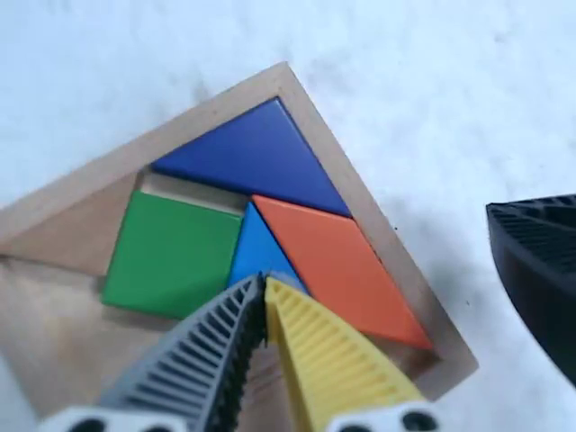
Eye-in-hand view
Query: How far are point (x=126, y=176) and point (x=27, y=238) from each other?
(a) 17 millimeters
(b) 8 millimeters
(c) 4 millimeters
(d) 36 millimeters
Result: (d)
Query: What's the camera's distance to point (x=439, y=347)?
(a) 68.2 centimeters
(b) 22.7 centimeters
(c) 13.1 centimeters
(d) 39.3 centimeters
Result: (c)
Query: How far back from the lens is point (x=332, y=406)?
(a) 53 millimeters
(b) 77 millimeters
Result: (b)
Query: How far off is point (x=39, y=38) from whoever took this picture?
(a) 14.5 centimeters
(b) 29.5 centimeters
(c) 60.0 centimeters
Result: (a)
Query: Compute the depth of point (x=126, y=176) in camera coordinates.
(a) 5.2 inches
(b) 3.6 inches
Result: (a)
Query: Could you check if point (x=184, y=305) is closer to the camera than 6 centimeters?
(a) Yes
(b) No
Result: (b)
